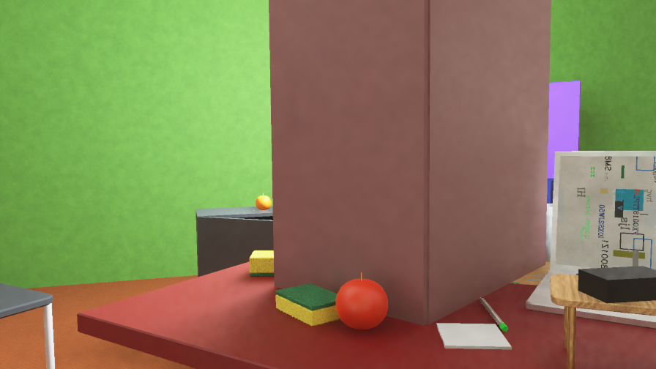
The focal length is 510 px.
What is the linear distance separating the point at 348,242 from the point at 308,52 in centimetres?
30.1

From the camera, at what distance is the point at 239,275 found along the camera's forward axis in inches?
37.91

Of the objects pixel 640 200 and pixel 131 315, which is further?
pixel 640 200

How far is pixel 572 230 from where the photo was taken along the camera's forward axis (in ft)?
3.043

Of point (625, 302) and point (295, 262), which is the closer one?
point (625, 302)

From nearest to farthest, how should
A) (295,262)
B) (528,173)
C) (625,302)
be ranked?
1. (625,302)
2. (295,262)
3. (528,173)

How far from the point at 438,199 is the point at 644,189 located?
0.432 metres

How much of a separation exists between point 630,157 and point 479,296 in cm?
37.6

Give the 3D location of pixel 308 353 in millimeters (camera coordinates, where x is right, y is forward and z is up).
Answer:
(-23, 596, -199)

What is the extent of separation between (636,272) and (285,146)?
526 millimetres

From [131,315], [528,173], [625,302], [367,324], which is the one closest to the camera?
[625,302]

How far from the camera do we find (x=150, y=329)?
0.681 metres

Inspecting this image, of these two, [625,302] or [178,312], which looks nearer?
[625,302]

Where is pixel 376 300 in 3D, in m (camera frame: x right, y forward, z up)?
(0.062, 0.651, -0.148)

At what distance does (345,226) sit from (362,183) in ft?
0.243

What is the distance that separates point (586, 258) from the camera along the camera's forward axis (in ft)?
2.993

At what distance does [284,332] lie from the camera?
0.668m

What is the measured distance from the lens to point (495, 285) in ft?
2.767

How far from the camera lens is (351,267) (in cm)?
76.4

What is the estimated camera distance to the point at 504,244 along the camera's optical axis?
34.07 inches

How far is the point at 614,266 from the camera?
889 millimetres

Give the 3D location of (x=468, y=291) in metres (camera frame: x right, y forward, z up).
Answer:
(0.212, 0.771, -0.161)

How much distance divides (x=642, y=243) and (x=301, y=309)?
1.977 feet
